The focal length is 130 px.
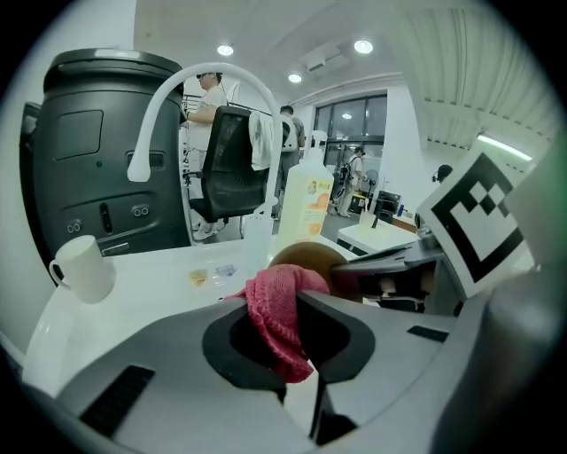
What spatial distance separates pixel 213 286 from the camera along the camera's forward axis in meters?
0.223

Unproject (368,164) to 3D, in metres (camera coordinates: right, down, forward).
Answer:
(3.060, -2.198, 4.058)

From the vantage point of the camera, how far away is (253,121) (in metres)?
0.555

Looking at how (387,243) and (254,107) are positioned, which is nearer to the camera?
(387,243)

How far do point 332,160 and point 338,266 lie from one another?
19.939 feet

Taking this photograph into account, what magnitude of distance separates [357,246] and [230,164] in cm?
78.0

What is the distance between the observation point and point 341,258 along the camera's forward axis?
0.162 m

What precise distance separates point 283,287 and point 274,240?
0.292 meters

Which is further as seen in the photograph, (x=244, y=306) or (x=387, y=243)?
(x=387, y=243)

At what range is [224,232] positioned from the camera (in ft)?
4.973

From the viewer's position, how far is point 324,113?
16.236 ft

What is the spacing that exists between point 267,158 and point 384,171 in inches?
176.75

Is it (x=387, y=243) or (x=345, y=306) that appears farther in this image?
(x=387, y=243)

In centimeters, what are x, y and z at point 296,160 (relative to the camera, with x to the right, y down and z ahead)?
(18.6, -92.8, 176.4)

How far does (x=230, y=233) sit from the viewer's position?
1528 mm

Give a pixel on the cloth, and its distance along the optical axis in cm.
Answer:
[279,307], 8.2 cm

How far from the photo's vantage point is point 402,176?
3.036m

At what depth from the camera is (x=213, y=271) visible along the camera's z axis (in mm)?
251
